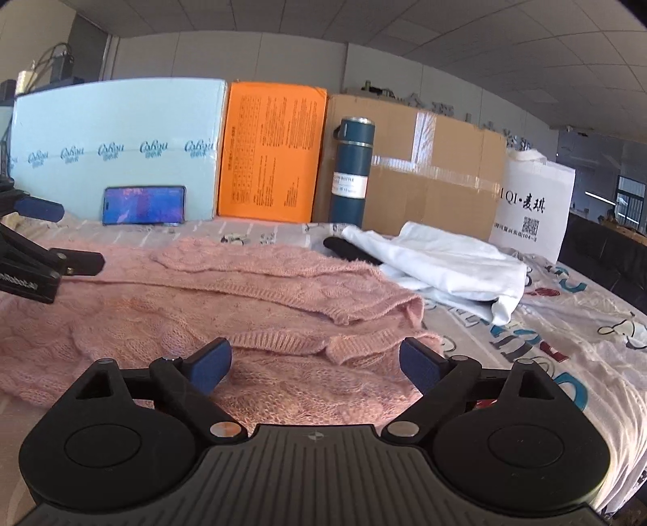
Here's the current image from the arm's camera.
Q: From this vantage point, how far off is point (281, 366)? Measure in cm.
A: 16.3 cm
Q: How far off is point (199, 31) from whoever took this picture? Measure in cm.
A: 297.6 cm
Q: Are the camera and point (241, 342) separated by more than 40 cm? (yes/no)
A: no
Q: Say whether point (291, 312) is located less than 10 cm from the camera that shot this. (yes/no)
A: no
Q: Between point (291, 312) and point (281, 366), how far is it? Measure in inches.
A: 3.4 in
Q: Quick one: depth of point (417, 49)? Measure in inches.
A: 120.3 in
